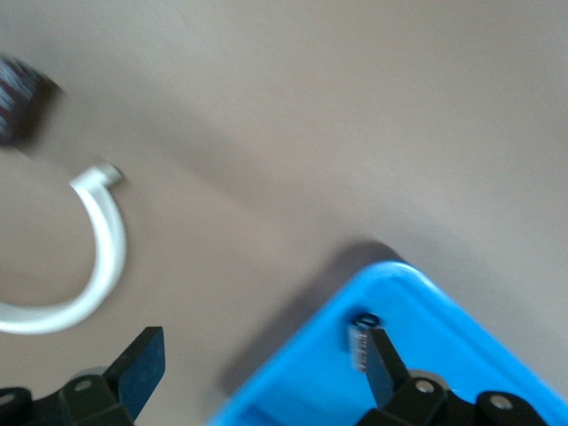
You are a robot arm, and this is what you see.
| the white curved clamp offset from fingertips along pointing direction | 124 millimeters |
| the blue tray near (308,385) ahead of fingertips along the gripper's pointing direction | 168 millimeters |
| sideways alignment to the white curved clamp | left by 218 millimeters |
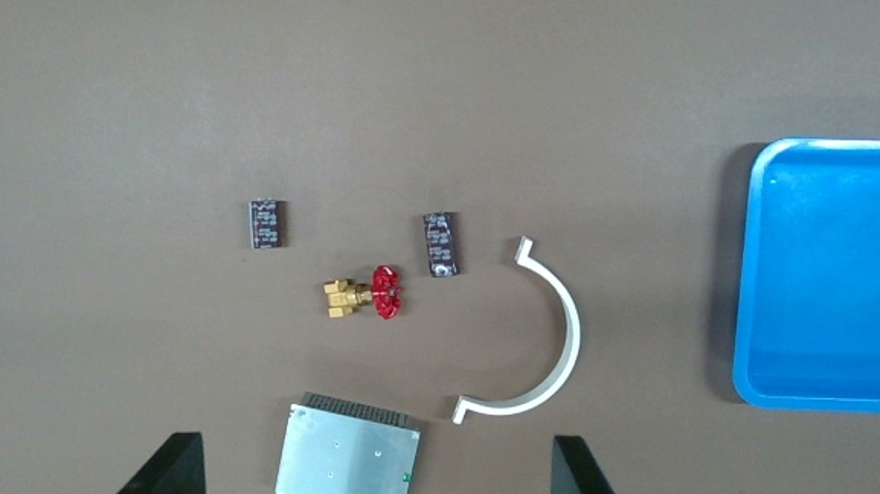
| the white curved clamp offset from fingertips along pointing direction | 409 millimeters |
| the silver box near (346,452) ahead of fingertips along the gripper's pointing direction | 402 millimeters |
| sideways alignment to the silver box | left by 57 millimeters |
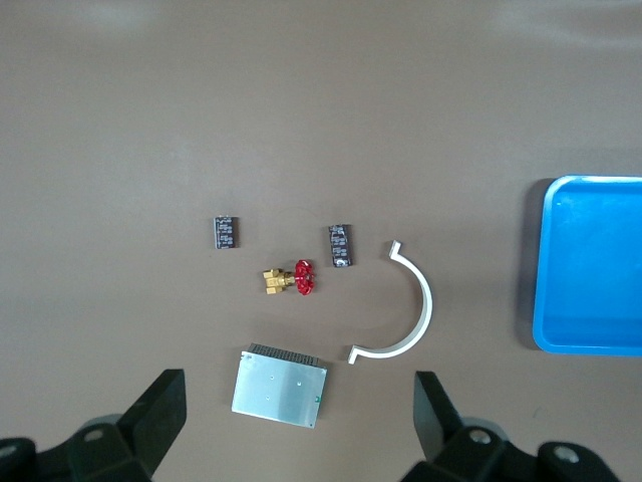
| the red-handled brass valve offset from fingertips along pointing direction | 414 millimeters |
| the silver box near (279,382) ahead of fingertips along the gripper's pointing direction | 401 millimeters |
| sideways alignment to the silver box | left by 57 millimeters |
